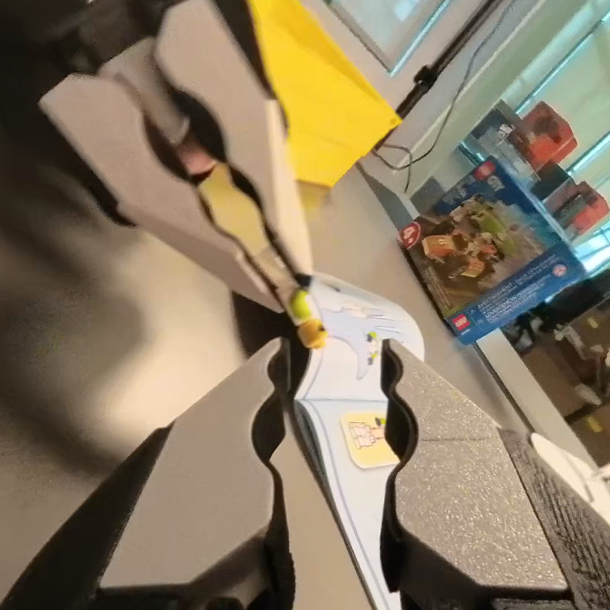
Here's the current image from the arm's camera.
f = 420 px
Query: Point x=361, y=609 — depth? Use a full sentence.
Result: The range from the camera to point x=361, y=609 is 15.3 centimetres.
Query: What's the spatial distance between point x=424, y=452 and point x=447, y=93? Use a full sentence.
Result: The estimated distance from point x=447, y=93 to point x=424, y=452 is 378.0 centimetres.
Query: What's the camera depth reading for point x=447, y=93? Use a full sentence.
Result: The range from the camera to point x=447, y=93 is 337.5 centimetres.
